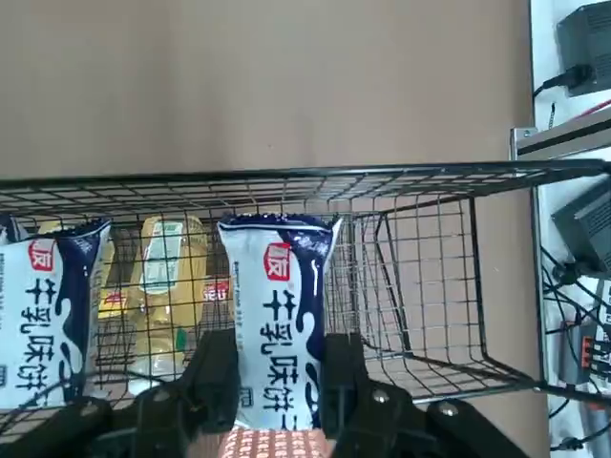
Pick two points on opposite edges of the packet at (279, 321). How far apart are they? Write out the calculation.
Real span ≈ 7.3 cm
Edge pixels: (279, 216), (279, 429)
Span in pixels = 429 − 216 = 213 px
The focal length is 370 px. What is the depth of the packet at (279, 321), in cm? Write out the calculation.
Depth = focal length × real span / span in pixels = 370 × 7.3 / 213 = 12.7 cm
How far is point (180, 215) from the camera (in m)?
0.375
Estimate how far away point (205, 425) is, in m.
0.108
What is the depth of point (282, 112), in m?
0.549
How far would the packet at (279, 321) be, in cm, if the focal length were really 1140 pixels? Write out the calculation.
Depth = focal length × real span / span in pixels = 1140 × 7.3 / 213 = 39.1 cm
